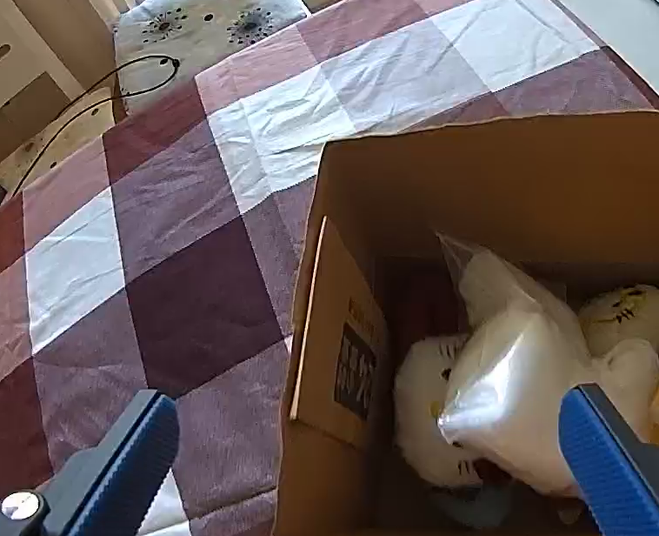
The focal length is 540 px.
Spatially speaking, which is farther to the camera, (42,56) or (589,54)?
(42,56)

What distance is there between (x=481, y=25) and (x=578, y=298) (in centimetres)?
26.5

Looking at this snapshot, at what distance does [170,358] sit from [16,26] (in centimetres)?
89.4

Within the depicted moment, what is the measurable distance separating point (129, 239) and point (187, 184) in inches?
2.58

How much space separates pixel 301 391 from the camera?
0.160 m

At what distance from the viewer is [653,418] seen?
0.616ft

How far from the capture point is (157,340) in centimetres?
37.4

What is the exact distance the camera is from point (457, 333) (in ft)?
0.791

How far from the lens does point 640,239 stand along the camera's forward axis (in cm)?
22.0

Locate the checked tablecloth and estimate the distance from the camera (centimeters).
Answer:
(175, 264), 39.4 centimeters

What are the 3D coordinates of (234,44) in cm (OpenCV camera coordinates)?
(-18.1, -40.9, 91.9)

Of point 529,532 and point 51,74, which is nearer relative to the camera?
point 529,532

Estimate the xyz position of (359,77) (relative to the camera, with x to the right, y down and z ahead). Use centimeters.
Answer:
(2.3, -15.5, 41.9)

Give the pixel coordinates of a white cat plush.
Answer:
(426,412)

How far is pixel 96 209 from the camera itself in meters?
0.439

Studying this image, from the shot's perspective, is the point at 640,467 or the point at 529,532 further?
the point at 529,532

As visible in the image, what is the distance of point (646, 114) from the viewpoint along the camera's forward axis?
0.162 meters

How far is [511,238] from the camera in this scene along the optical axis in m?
0.232

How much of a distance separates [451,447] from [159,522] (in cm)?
22.2
